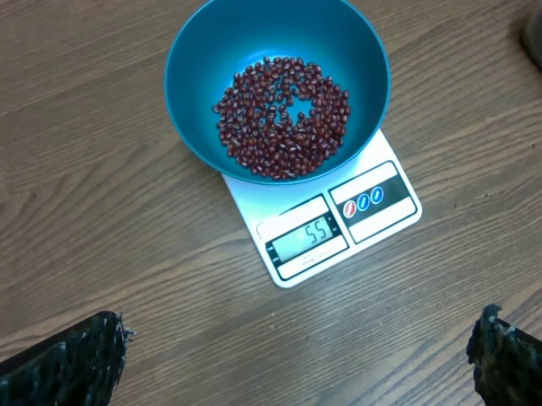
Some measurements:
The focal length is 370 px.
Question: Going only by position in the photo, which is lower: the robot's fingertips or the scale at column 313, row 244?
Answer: In the photo, the robot's fingertips appear lower than the scale at column 313, row 244.

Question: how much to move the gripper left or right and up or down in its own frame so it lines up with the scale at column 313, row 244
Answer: Move 1 centimeter right and 11 centimeters down.

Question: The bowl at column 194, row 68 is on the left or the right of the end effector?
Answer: Confirmed: left.

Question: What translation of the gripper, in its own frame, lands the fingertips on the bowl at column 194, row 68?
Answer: Shift 9 centimeters left, 4 centimeters up and 25 centimeters forward.

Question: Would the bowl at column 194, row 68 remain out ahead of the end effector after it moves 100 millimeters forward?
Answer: Yes

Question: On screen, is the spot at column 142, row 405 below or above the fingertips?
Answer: In the camera image, the spot at column 142, row 405 is below the fingertips.

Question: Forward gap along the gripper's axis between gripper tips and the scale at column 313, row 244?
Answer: 21 centimeters or so.

